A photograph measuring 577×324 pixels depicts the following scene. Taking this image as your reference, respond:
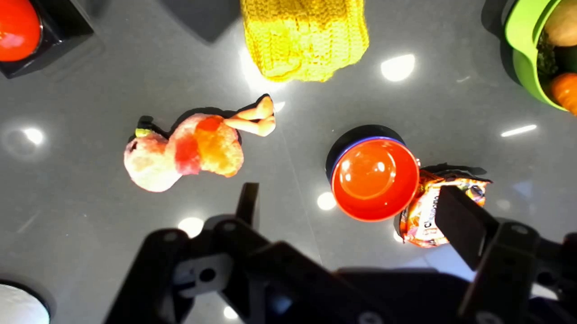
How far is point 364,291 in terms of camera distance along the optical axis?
84mm

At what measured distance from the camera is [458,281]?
0.305ft

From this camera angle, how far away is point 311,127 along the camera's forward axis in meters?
0.523

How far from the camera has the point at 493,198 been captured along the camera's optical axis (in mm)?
618

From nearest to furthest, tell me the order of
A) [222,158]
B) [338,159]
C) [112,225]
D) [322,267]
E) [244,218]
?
[322,267]
[244,218]
[222,158]
[338,159]
[112,225]

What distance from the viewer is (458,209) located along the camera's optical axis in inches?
5.56

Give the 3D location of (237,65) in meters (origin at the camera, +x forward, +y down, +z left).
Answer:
(0.474, -0.139, 0.073)

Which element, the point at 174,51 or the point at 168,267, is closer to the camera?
the point at 168,267

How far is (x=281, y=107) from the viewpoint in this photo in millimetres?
505

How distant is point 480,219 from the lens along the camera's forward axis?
0.417 ft

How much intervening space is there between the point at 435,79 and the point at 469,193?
0.638 feet

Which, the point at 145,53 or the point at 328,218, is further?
the point at 328,218

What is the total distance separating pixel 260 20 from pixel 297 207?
12.31 inches

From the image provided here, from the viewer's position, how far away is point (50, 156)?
50.4 cm

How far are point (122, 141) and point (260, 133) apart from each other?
211 mm

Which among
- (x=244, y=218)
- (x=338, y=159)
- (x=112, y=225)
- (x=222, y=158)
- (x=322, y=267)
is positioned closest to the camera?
(x=322, y=267)

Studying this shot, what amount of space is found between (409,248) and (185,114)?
48.6 cm

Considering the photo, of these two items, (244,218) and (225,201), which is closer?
(244,218)

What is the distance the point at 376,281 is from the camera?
0.304 ft

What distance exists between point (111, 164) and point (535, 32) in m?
0.619

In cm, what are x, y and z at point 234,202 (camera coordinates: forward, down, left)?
(56.8, 6.9, 9.3)

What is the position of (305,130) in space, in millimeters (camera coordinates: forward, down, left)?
(525, -51, -27)

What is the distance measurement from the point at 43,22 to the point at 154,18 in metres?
0.124
